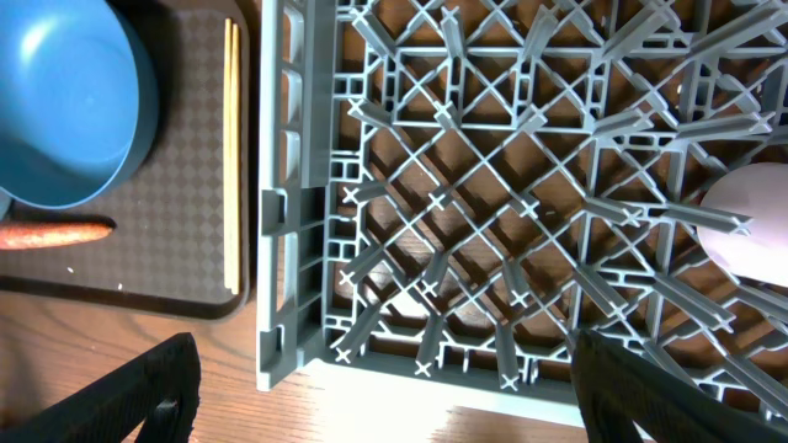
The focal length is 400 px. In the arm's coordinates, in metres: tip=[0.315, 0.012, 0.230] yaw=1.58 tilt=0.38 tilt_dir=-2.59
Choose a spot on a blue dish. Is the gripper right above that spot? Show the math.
Blue dish: pixel (78, 80)
Where the gripper would land: (451, 233)
Offset right in the image ≈ -0.359 m
Offset up in the image ≈ 0.138 m
Image right, in the arm's axes = (cos(yaw), sin(yaw)) = (cos(1.58), sin(1.58)) = (-0.009, 1.000)
Image up, in the arm's axes = (-sin(yaw), cos(yaw)) = (-1.000, -0.009)
Move = offset right × image right + offset up × image up = -0.359 × (-0.009, 1.000) + 0.138 × (-1.000, -0.009) = (-0.135, -0.360) m
New position = tip + move = (0.315, 0.012) + (-0.135, -0.360) = (0.180, -0.348) m
Distance to move = √((-0.135)² + (-0.360)²) = 0.384 m
Lined up (within 0.02 m)? 0.384 ≥ 0.02, so no
